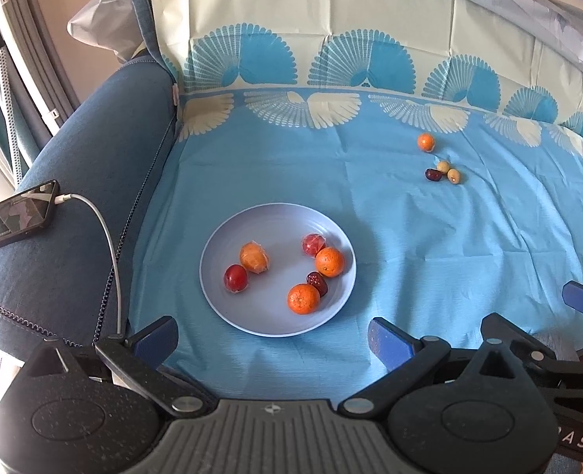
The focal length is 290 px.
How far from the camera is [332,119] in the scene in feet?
1.95

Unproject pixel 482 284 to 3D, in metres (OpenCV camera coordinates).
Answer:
(0.278, 0.066, 0.355)

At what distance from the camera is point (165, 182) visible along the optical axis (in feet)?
1.62

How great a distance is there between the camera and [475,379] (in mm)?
62

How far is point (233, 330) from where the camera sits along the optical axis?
1.068ft

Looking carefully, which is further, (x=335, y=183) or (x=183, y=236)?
(x=335, y=183)

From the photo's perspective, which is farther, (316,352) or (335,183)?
(335,183)

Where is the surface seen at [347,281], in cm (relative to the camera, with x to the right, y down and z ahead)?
(6.9, 5.4, 35.5)

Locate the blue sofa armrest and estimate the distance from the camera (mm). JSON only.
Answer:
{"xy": [88, 175], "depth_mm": 320}

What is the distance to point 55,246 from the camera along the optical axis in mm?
247

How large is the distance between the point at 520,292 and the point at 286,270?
0.36 meters

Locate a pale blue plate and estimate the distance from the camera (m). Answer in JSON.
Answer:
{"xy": [276, 226], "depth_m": 0.416}

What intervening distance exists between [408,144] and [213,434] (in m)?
0.60

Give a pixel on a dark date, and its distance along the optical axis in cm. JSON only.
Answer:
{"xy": [433, 175], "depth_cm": 47.6}

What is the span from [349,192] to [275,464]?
45.7 cm

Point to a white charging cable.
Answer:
(114, 261)

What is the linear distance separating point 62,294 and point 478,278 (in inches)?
21.08

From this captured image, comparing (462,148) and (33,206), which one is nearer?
(33,206)

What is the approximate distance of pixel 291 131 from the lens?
0.57 meters

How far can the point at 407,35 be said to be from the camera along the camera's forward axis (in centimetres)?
53.7

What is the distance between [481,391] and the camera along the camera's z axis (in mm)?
56

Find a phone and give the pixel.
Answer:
[13,216]
